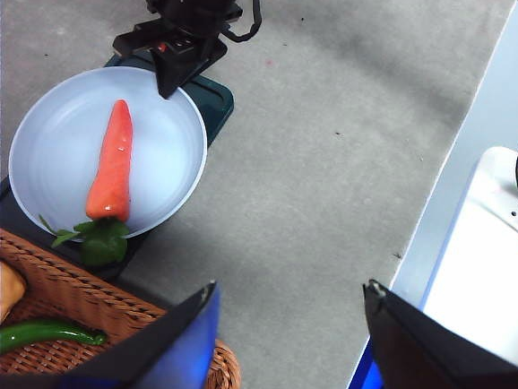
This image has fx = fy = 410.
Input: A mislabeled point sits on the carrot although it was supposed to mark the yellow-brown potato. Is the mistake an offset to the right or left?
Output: right
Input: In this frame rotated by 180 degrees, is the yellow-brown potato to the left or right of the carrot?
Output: right
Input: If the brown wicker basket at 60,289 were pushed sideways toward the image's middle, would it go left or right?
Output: right
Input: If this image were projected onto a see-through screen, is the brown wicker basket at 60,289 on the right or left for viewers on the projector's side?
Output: left
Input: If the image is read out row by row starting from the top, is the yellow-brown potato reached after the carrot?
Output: yes
